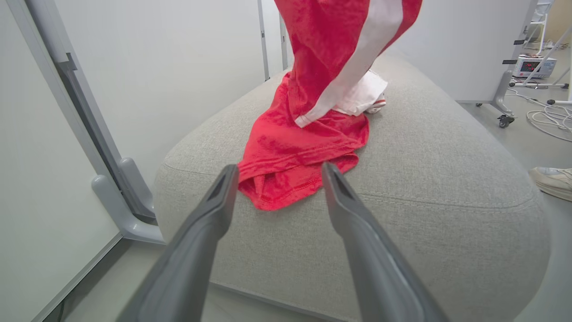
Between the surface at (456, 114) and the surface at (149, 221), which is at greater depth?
the surface at (149, 221)
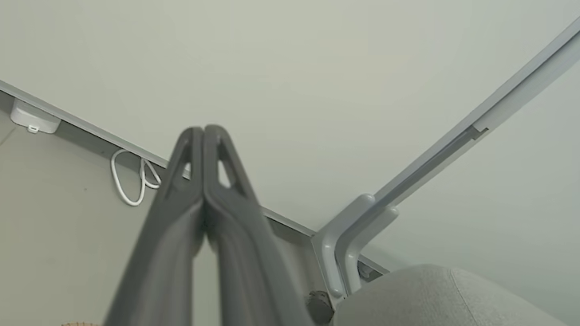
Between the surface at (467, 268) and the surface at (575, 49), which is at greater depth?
the surface at (467, 268)
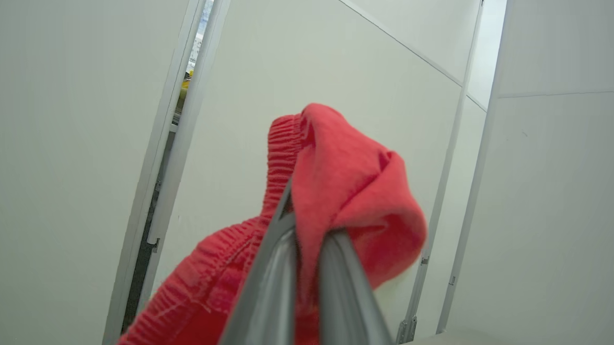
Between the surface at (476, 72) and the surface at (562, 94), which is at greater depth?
the surface at (476, 72)
